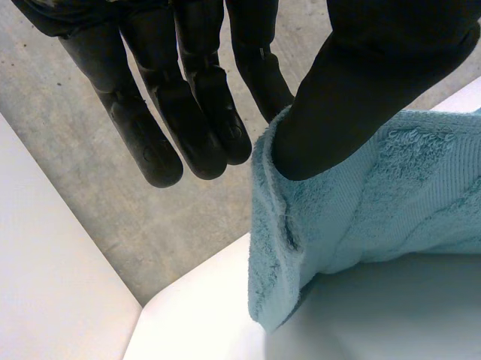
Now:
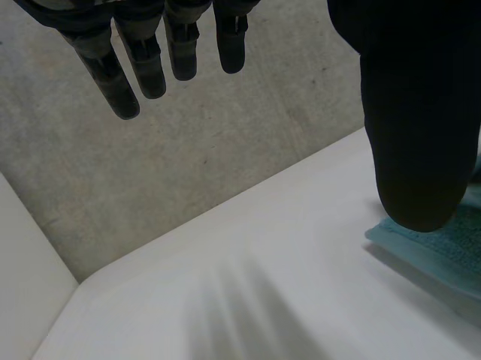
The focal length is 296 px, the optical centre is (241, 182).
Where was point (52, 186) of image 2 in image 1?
[111, 212]
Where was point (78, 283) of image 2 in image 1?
[141, 306]
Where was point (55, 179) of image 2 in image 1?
[113, 205]
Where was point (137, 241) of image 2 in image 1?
[194, 260]
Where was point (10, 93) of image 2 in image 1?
[70, 128]
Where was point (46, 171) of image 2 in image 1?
[104, 198]
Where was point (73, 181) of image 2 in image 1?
[129, 205]
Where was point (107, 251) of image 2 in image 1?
[166, 272]
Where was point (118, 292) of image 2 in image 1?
[187, 311]
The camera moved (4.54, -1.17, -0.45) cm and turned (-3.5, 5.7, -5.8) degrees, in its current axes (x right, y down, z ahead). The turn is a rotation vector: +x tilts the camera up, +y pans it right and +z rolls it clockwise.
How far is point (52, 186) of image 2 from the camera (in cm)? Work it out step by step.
Same point in image 1: (111, 212)
Lens distortion: small
Without the rotation = (111, 212) rotated by (3.5, -5.7, 5.8) degrees = (73, 179)
Shift in x = 73 - 52 = 21 px
Pixels from centre = 73 - 241 = -168 px
Depth = (focal length * move right - pixels from centre * move ahead) / shift = (296 * 4.54 - (-168) * (-0.45)) / 21 = (1343.84 - 75.6) / 21 = 1268.24 / 21 = 60.4 cm
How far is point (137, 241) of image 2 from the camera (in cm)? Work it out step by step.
Same point in image 1: (194, 260)
Lens distortion: small
Without the rotation = (194, 260) rotated by (3.5, -5.7, 5.8) degrees = (157, 236)
Shift in x = 157 - 137 = 20 px
Pixels from centre = 157 - 241 = -84 px
Depth = (focal length * move right - pixels from centre * move ahead) / shift = (296 * 4.54 - (-84) * (-0.45)) / 20 = (1343.84 - 37.8) / 20 = 1306.04 / 20 = 65.3 cm
